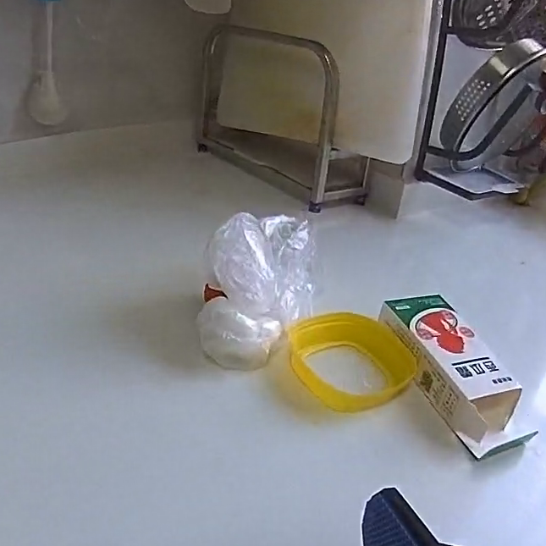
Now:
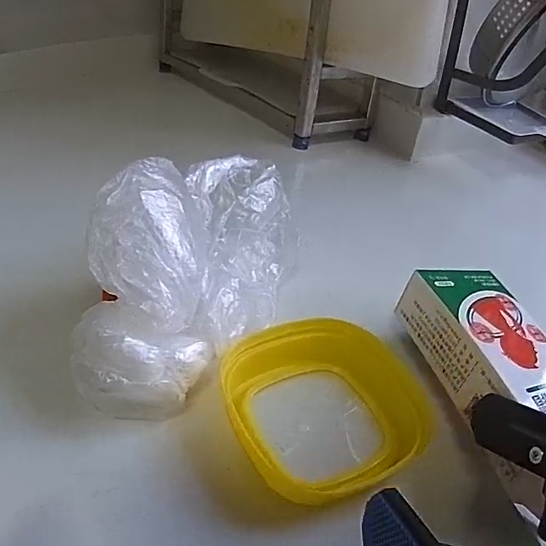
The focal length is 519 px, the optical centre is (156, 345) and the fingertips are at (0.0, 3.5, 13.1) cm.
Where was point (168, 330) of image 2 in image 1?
[259, 311]
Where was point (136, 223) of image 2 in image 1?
[241, 248]
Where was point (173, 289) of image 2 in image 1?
[263, 286]
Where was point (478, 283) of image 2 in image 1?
[427, 304]
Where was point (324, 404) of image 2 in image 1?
[351, 362]
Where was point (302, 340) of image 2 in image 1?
[334, 325]
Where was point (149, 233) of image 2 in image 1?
[248, 254]
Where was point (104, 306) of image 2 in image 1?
[218, 298]
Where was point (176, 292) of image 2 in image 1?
[264, 288]
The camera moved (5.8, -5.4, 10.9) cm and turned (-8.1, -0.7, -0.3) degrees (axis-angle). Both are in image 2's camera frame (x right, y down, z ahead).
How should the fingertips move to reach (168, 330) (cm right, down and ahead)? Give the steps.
Match in image 1: (259, 311)
Lens distortion: small
Corrected for the turn = (259, 311) rotated by (8.1, 0.7, 0.3) degrees = (268, 237)
Shift in x = 268 - 168 = 100 px
Pixels from centre = 268 - 156 = 112 px
Depth = (focal length · move right - pixels from centre · move ahead) / shift = (519 · 5.8 - 112 · 10.9) / 100 = (3010.2 - 1220.8) / 100 = 1789.4 / 100 = 17.9 cm
Right of the camera = (x - centre x) · depth / focal length = (168 - 156) · 17.9 / 519 = 0.4 cm
Down from the camera = (y - centre y) · depth / focal length = (330 - 345) · 17.9 / 519 = -0.5 cm
Offset = (right, down, depth) - fingertips = (0.4, -0.5, 17.9) - (0.0, 3.5, 13.1) = (0.4, -4.0, 4.8) cm
Is that point where the fingertips would close? no
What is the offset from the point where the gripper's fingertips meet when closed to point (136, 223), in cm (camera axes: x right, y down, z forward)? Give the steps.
Match in image 1: (241, 248)
Lens distortion: small
Corrected for the turn = (241, 248) rotated by (8.1, 0.7, 0.3) degrees = (252, 170)
Shift in x = 252 - 136 = 116 px
Pixels from centre = 252 - 156 = 96 px
Depth = (focal length · move right - pixels from centre · move ahead) / shift = (519 · 5.8 - 96 · 10.9) / 116 = (3010.2 - 1046.4) / 116 = 1963.8 / 116 = 16.9 cm
Right of the camera = (x - centre x) · depth / focal length = (136 - 156) · 16.9 / 519 = -0.7 cm
Down from the camera = (y - centre y) · depth / focal length = (223 - 345) · 16.9 / 519 = -4.0 cm
Offset = (right, down, depth) - fingertips = (-0.7, -4.0, 16.9) - (0.0, 3.5, 13.1) = (-0.7, -7.5, 3.8) cm
Is that point where the fingertips would close? no
